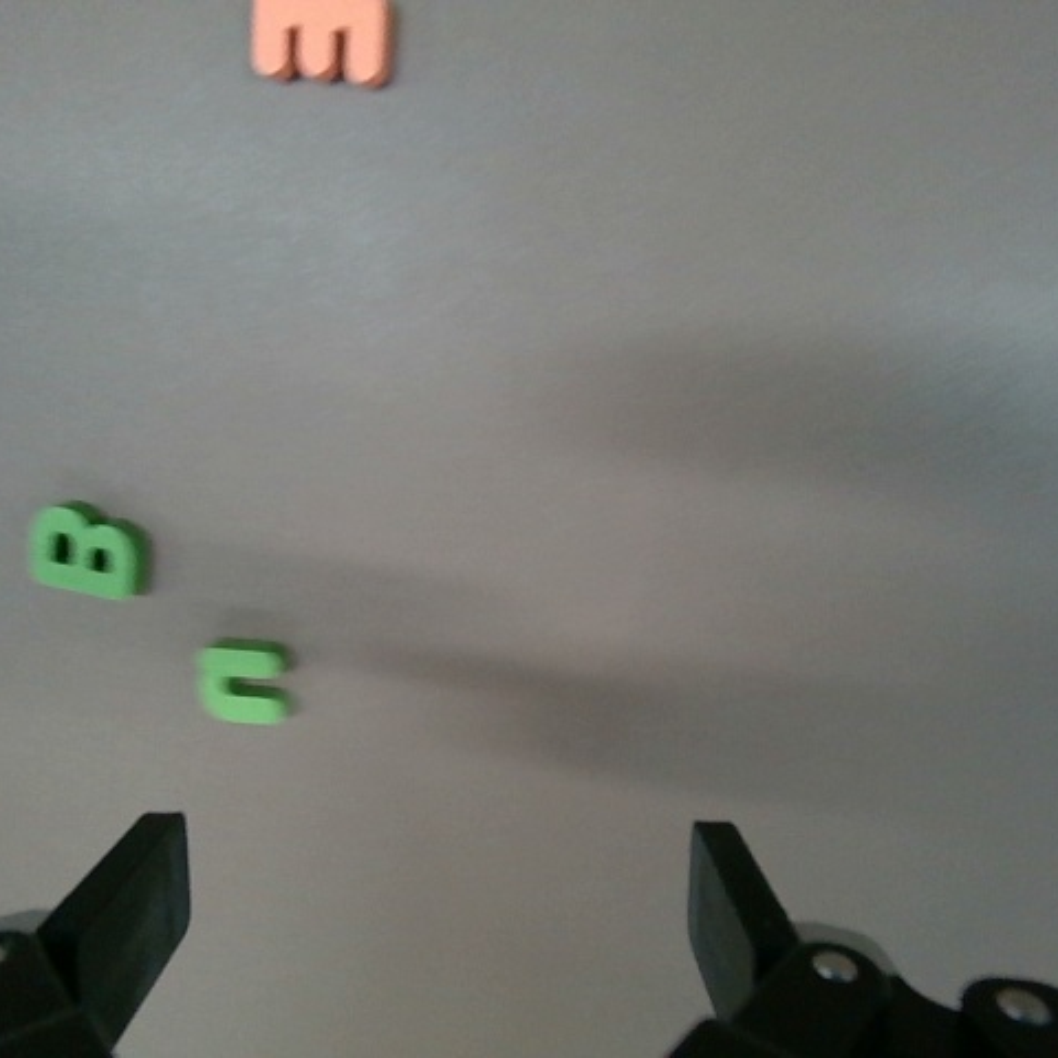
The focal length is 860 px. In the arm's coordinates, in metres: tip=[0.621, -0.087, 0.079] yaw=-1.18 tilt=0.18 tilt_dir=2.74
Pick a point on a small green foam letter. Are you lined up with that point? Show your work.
Small green foam letter: at (82, 552)
Spot straight below the gripper: (496, 691)
Error right in the image ≈ -0.118 m
Error up in the image ≈ 0.042 m
Image right, in the arm's axes = (cos(yaw), sin(yaw)) = (cos(-1.18), sin(-1.18)) = (0.381, -0.925)
Image up, in the arm's axes = (-sin(yaw), cos(yaw)) = (0.925, 0.381)
Move = error right × image right + error up × image up = -0.118 × (0.381, -0.925) + 0.042 × (0.925, 0.381) = (-0.006, 0.125) m
Target = tip + move = (0.621, -0.087) + (-0.006, 0.125) = (0.615, 0.038) m
Distance to move = √((-0.006)² + 0.125²) = 0.125 m
Lined up (within 0.02 m)? 0.125 ≥ 0.02, so no
